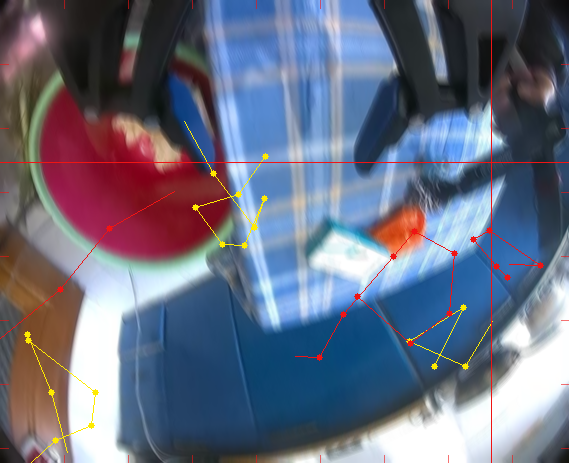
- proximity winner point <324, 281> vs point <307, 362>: Point <324, 281>
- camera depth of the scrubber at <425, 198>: 0.220 m
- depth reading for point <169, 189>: 0.333 m
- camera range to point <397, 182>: 0.231 m
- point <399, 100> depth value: 0.065 m
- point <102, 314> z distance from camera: 0.897 m
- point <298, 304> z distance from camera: 0.323 m
